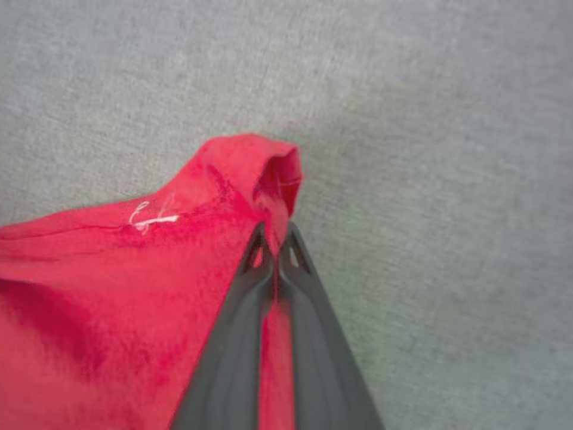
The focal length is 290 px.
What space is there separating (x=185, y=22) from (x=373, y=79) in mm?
91

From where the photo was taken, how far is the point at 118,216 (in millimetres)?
136

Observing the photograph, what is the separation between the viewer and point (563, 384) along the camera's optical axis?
13.3 cm

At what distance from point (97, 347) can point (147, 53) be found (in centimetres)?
14.7

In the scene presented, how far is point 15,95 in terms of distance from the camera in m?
0.140

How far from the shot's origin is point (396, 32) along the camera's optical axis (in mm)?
129

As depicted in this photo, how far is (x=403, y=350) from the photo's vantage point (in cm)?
13.5

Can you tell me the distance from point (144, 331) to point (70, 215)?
6.8cm

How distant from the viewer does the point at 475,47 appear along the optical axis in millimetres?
128

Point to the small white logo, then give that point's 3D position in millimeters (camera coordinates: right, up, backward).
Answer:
[146, 223], at (-66, -4, -134)

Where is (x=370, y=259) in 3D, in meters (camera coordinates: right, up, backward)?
(0.037, -0.020, -0.133)

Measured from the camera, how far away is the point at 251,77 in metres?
0.132

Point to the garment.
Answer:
(253, 172)

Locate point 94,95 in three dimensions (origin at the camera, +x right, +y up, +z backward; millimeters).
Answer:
(-94, 58, -137)

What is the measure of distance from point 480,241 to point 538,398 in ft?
0.258

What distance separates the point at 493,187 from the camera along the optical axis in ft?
0.423
